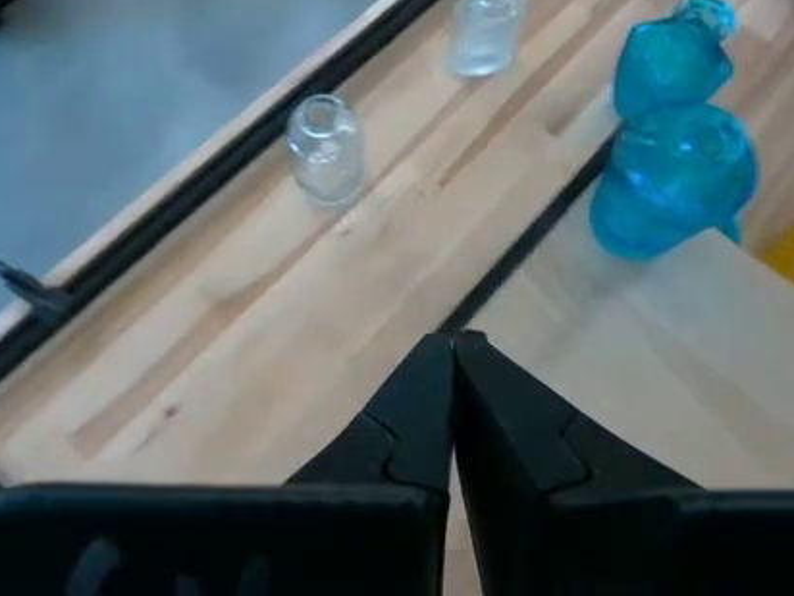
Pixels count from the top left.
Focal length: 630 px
Which border of the frame, right or left, lies nearest the blue vase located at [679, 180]?
Answer:
Right
Which direction, left or right, would you tug the blue vase to get it nearer the middle of the image?
Answer:
Left
